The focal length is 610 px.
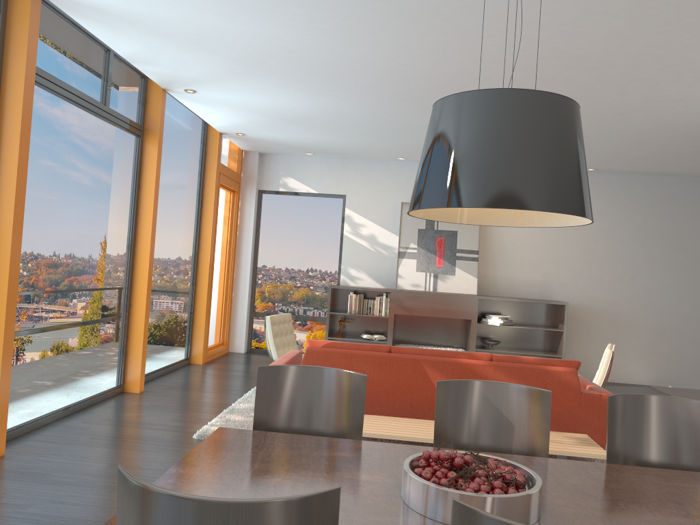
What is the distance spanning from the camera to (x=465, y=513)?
1187 millimetres

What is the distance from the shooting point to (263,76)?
5.65m

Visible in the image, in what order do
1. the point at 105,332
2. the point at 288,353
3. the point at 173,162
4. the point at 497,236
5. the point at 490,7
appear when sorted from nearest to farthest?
the point at 490,7, the point at 288,353, the point at 105,332, the point at 173,162, the point at 497,236

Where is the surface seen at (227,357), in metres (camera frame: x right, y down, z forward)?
(-1.78, 1.47, 8.87)

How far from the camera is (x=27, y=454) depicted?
163 inches

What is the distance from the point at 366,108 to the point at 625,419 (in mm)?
4661

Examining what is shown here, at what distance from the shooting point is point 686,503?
202 cm

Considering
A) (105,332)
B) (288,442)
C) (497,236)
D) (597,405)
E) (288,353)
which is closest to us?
(288,442)

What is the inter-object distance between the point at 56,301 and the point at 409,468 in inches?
158

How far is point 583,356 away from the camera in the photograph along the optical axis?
9117 mm

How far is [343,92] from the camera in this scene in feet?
19.6

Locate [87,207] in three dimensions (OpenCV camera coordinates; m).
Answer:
(-2.30, -0.44, 5.33)

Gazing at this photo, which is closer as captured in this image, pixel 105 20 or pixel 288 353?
pixel 105 20

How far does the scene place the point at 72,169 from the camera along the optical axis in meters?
5.04

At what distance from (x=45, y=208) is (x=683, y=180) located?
28.2ft

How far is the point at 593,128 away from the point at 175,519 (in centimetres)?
660

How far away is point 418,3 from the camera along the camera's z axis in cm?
390

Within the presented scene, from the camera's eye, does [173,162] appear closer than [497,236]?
Yes

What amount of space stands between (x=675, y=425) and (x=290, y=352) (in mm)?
3438

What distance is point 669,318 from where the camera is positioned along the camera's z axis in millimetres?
9024

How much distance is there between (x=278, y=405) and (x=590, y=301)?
298 inches

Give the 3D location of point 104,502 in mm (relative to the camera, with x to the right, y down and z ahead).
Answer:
(-1384, 1387, 3424)

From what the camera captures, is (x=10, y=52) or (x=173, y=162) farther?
(x=173, y=162)
